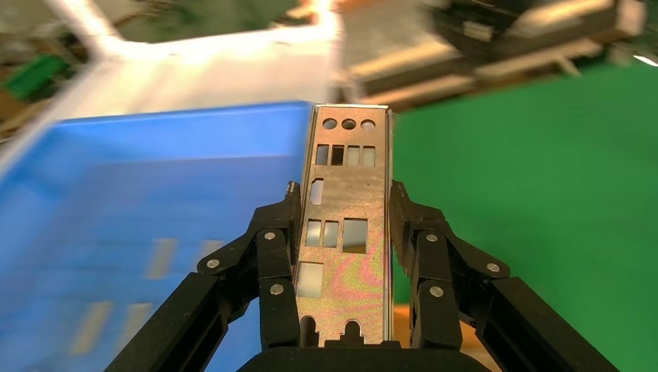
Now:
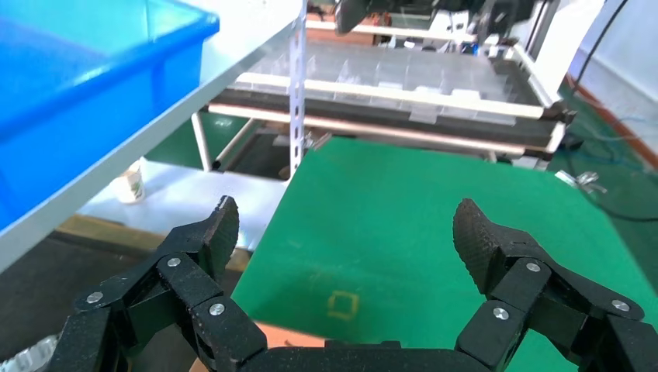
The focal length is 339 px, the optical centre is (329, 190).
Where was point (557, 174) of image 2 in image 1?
[643, 60]
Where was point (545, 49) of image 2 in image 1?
out of view
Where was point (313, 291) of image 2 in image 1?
hidden
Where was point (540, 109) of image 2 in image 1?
out of view
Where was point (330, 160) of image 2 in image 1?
[408, 138]
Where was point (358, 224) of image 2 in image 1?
[461, 191]
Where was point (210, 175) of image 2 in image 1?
hidden
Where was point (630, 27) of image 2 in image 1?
out of view
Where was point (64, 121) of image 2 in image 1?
hidden
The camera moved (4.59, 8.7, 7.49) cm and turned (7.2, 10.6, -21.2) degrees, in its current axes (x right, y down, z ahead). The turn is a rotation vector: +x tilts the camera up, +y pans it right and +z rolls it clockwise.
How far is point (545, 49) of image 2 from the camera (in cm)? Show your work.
Same point in image 1: out of view, so can't triangulate
Depth by eye ≈ 139.4 cm
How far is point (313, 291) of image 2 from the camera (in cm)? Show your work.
Same point in image 1: hidden, so can't triangulate
Depth by eye ≈ 45.3 cm
